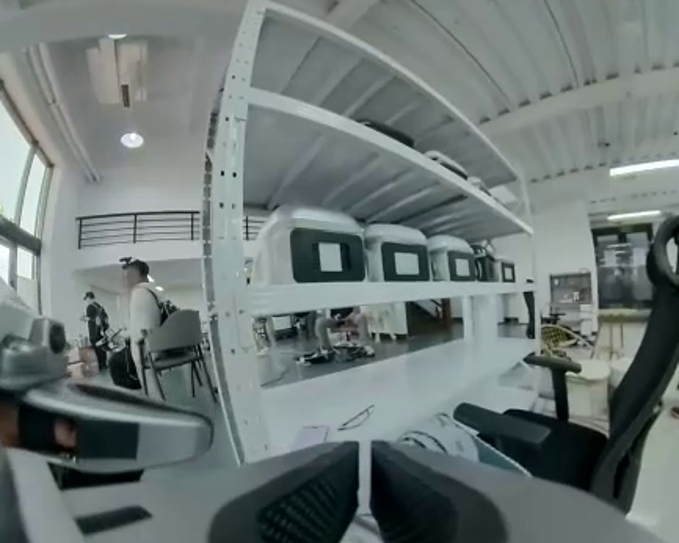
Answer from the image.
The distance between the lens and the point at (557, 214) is 3.59 m.
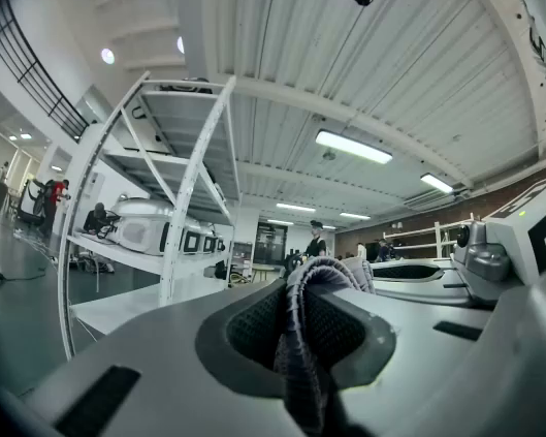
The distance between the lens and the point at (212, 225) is 2.38 m.
